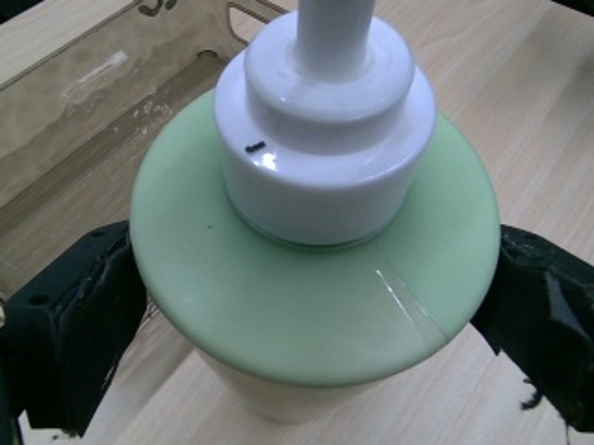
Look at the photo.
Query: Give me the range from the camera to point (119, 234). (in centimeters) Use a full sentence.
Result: Looking through the camera, point (119, 234) is about 8.3 cm away.
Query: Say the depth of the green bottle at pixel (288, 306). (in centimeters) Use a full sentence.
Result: The distance between the lens and the green bottle at pixel (288, 306) is 7.0 cm.
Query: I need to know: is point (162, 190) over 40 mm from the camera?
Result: Yep
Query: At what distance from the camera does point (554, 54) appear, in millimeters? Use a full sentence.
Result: Point (554, 54) lies at roughly 388 mm from the camera.
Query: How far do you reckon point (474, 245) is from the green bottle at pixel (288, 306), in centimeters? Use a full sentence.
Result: As the crow flies, point (474, 245) to the green bottle at pixel (288, 306) is 3.8 cm.
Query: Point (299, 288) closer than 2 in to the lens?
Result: Nope
